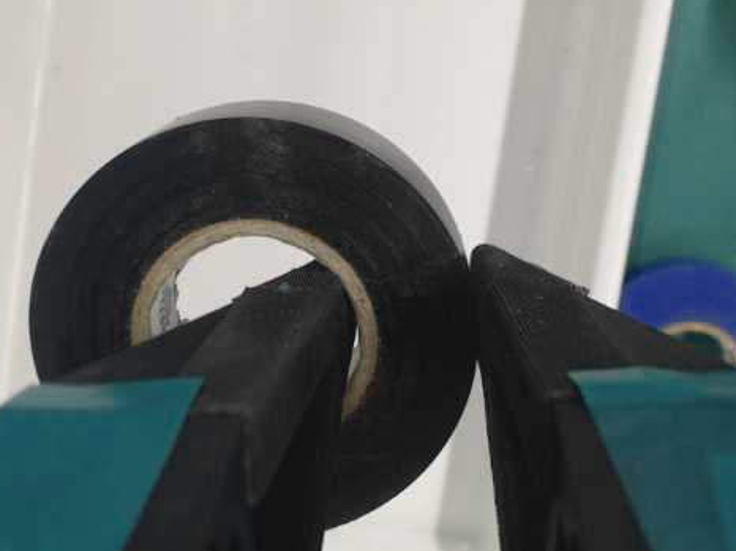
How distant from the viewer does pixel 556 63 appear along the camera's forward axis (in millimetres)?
334

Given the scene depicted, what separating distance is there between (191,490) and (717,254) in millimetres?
296

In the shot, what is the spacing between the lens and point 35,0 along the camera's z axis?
0.34 meters

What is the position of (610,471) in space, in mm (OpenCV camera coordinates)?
(20, 16, 82)

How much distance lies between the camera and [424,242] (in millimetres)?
140

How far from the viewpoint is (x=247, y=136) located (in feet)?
0.44

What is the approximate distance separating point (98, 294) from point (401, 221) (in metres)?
0.04

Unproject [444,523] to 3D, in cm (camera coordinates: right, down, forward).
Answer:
(2.7, 8.8, 35.9)

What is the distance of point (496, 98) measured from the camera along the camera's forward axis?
0.34m

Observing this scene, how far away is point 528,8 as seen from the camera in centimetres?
33.4

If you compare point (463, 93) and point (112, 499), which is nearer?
point (112, 499)

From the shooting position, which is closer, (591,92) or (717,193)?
(591,92)

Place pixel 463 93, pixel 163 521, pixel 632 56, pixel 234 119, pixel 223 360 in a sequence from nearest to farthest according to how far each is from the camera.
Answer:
pixel 163 521 → pixel 223 360 → pixel 234 119 → pixel 632 56 → pixel 463 93

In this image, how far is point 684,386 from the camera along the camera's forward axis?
9.3 cm

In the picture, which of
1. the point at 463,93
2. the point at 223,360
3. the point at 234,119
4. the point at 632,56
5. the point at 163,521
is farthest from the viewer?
the point at 463,93

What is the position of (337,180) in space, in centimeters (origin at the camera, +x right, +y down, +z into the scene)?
(-0.4, -1.3, 13.7)

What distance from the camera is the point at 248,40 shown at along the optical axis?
34.0 centimetres

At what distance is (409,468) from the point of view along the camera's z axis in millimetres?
151

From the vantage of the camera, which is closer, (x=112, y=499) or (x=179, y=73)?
(x=112, y=499)

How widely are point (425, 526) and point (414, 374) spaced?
0.741 ft

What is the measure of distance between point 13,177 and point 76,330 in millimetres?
220

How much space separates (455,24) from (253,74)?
0.07 metres
